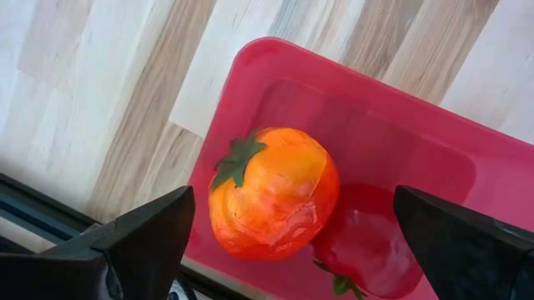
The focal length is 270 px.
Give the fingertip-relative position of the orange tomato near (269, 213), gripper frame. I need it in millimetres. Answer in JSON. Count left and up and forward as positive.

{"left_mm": 10, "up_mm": -15, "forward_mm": 13}

